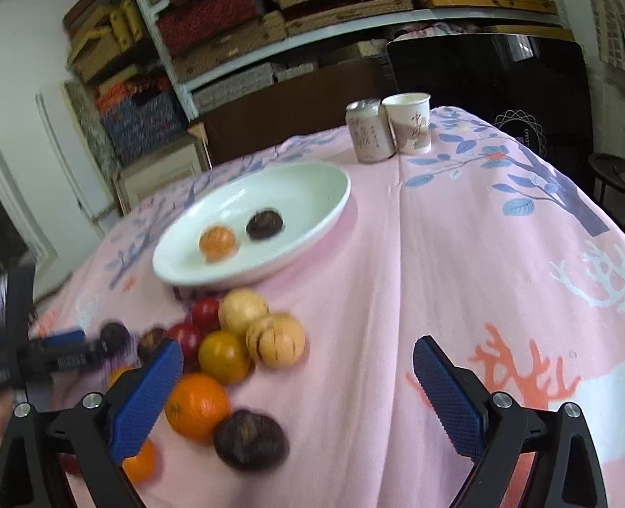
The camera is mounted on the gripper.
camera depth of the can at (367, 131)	392mm.
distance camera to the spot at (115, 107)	1196mm.
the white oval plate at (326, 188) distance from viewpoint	363mm.
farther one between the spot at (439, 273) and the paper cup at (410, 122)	The paper cup at (410, 122).
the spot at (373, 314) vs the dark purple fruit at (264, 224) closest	The spot at (373, 314).
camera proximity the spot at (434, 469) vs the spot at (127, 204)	The spot at (434, 469).
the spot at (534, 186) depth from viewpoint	232mm.
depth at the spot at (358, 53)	980mm.
